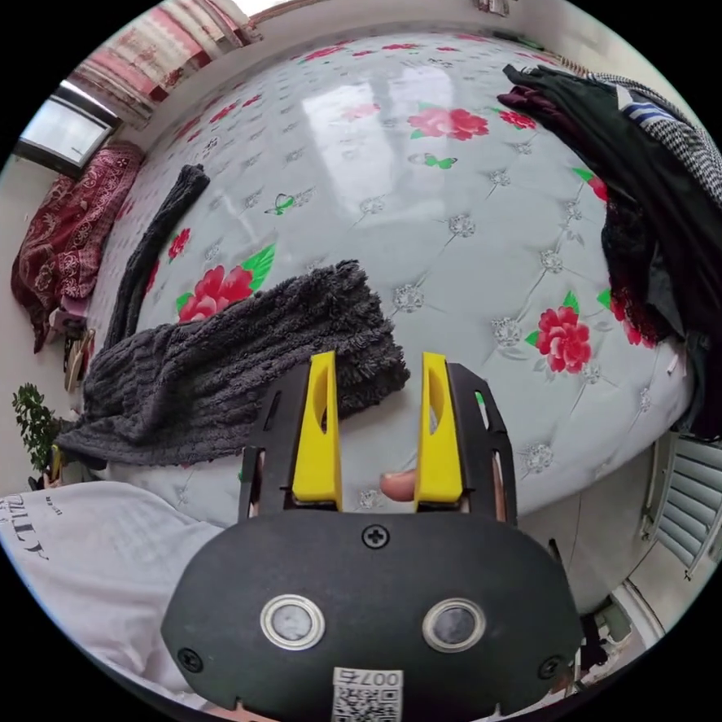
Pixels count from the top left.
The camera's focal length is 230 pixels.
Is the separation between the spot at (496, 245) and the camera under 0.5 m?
Yes
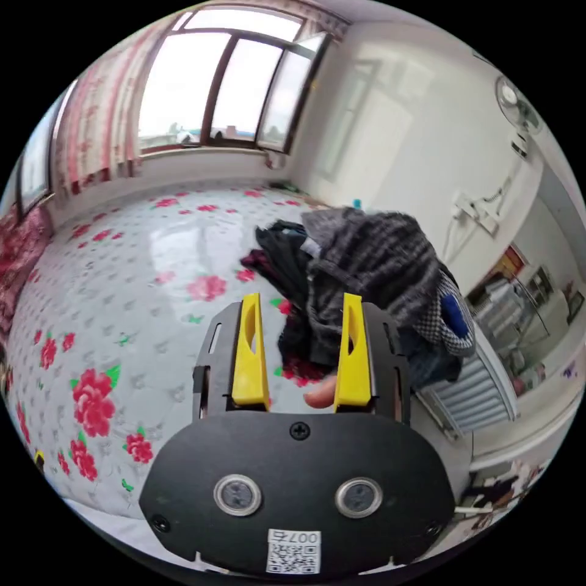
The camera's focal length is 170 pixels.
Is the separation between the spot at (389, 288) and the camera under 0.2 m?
No
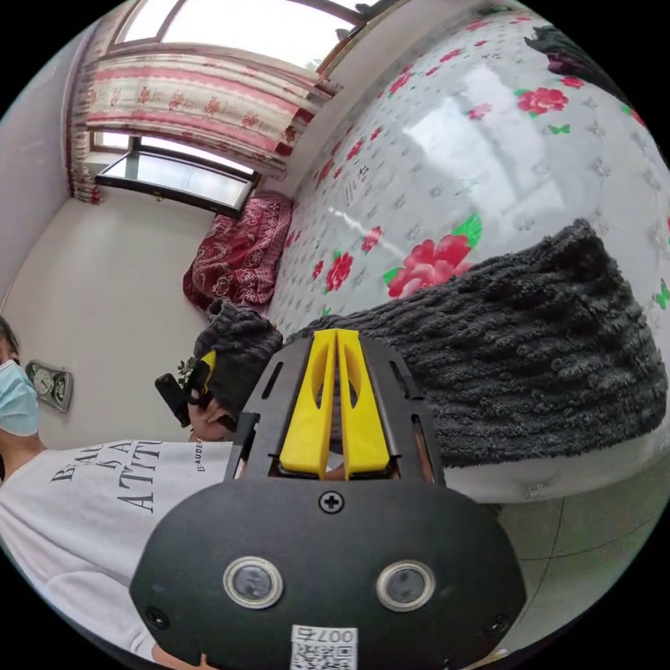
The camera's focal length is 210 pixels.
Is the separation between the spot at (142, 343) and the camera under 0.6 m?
No
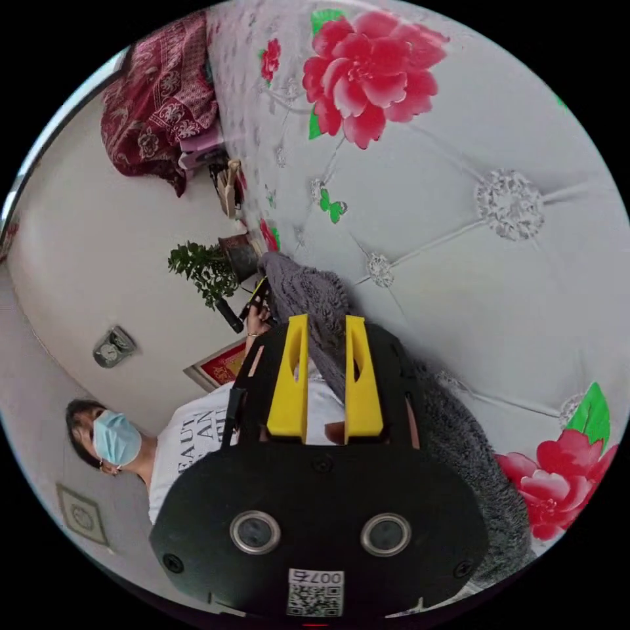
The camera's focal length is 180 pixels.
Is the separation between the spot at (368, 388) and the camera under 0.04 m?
No
